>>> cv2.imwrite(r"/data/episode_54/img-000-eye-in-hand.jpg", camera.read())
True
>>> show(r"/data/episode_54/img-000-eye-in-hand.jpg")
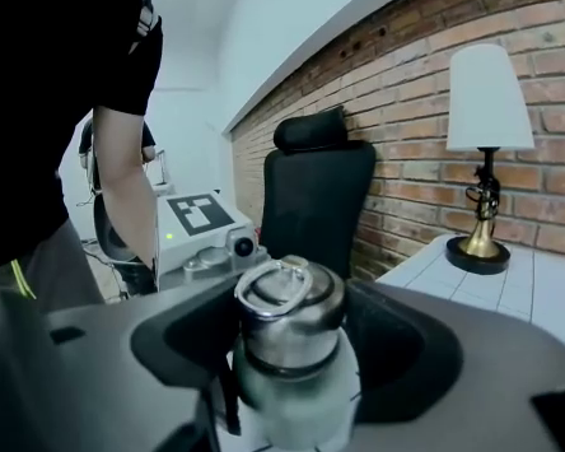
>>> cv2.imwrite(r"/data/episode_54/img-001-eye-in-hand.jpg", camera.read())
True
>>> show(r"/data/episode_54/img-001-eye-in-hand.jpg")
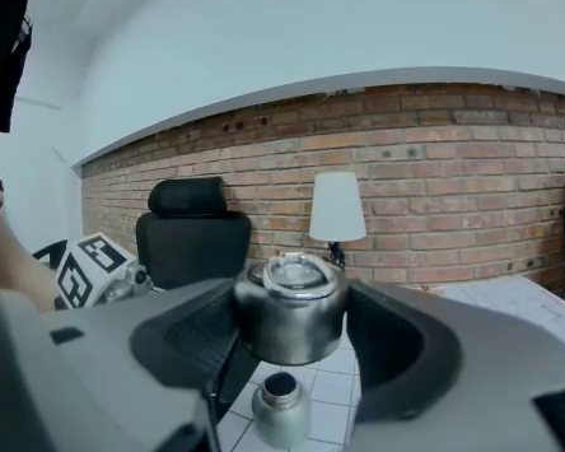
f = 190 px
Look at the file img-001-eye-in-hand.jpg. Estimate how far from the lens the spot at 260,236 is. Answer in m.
It's 0.776 m away.
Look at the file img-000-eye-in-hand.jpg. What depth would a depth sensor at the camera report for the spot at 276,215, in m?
Close to 0.891 m.
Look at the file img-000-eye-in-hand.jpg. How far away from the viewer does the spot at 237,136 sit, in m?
Approximately 2.168 m.
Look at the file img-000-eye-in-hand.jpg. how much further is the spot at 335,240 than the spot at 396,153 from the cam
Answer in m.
Depth difference is 0.168 m.
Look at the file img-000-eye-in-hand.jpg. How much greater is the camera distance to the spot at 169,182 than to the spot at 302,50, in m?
The spot at 169,182 is farther by 1.759 m.
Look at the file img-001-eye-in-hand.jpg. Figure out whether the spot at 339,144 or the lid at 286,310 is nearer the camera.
I'd say the lid at 286,310.
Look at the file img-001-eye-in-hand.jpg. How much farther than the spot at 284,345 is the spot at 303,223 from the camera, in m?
0.611 m more distance.
